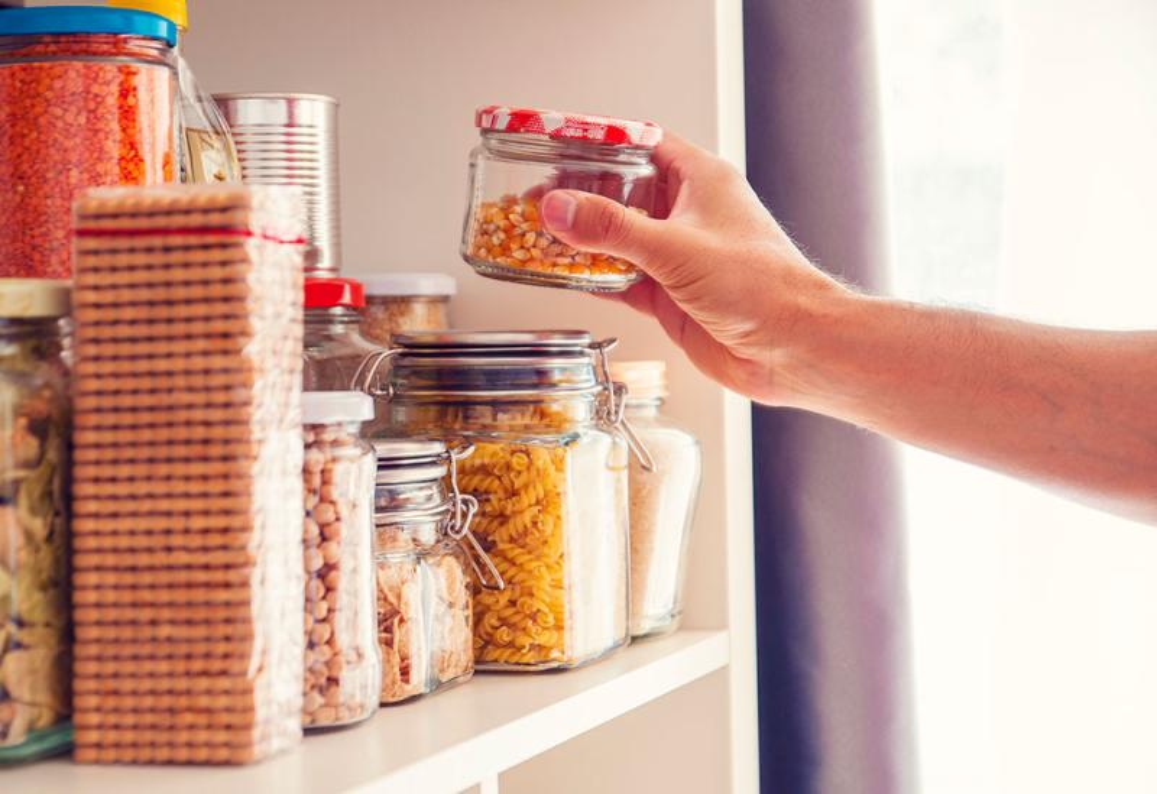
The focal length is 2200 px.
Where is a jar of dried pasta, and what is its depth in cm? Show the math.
Pixel: (530, 482)
Endpoints: (486, 334), (582, 661)
Size in the image = √((582 − 486)² + (661 − 334)²) = 341 px
Actual size ≈ 15.2 cm
Depth = focal length × actual size / size in the image = 2200 × 15.2 / 341 = 98.1 cm
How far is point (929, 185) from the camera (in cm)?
129.7
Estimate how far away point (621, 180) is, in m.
1.002
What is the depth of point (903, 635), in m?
1.219
